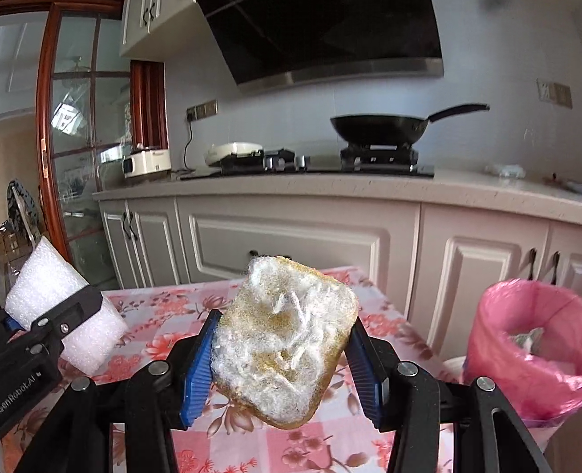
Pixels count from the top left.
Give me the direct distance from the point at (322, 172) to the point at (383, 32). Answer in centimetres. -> I'd say 63.8 centimeters.
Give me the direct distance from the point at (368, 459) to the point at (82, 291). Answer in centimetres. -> I'd say 27.1 centimeters.
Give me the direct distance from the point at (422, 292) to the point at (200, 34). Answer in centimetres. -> I'd say 161.7 centimeters.
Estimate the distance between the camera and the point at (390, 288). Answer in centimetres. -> That's 58.5 centimeters.
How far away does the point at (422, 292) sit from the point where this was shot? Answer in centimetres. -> Its depth is about 54.7 centimeters.
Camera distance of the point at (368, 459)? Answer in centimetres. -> Its depth is about 18.4 centimeters.
